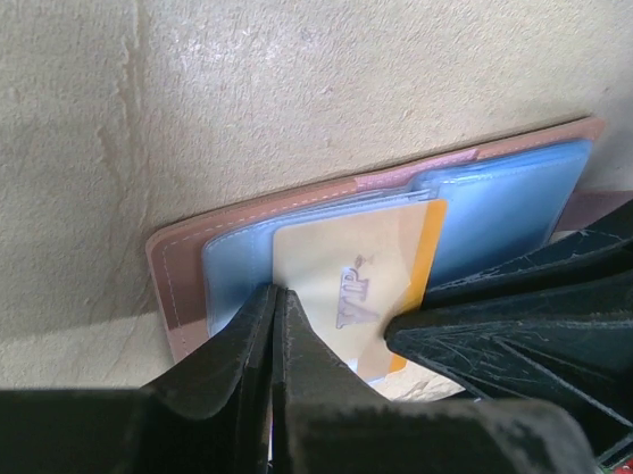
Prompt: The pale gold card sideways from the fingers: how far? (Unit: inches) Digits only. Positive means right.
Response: +0.9

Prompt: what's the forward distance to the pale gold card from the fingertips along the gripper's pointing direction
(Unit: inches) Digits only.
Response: 0.4

